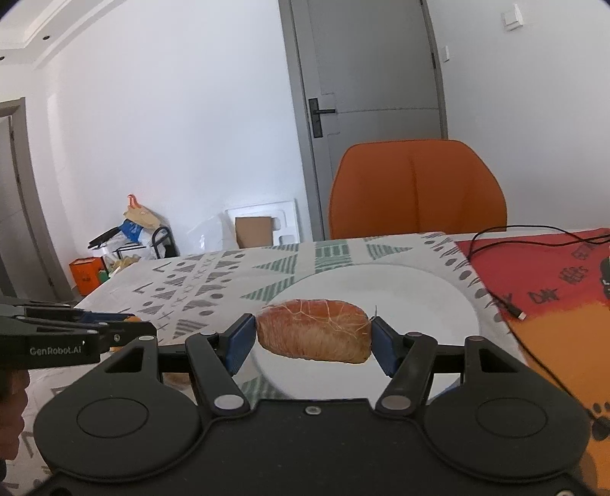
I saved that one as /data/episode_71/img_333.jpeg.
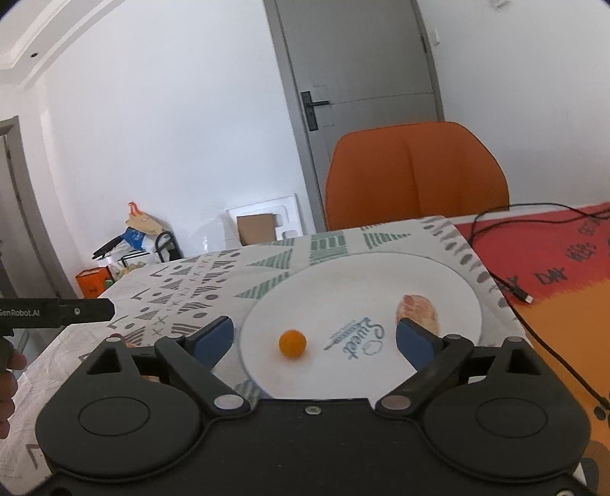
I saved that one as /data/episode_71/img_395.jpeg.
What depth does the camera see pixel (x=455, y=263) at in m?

0.309 metres

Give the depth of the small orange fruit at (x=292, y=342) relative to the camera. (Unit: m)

0.233 metres

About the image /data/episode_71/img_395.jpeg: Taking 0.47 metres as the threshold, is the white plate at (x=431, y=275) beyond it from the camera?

No

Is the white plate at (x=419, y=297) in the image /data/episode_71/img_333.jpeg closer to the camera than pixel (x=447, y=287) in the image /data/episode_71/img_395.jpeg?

No

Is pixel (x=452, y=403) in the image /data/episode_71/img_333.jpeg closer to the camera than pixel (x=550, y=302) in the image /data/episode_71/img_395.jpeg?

Yes

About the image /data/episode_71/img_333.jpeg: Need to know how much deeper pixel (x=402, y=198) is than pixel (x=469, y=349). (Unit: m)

0.637 metres

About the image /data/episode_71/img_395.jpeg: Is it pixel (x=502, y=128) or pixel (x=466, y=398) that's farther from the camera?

Pixel (x=502, y=128)

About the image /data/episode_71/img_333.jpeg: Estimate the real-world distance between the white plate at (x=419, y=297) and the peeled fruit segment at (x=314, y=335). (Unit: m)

0.192 metres

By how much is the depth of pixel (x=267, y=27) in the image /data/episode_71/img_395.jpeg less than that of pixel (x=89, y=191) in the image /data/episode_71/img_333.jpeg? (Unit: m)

0.511 metres

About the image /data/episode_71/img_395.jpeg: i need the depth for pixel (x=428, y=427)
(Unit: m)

0.046 metres

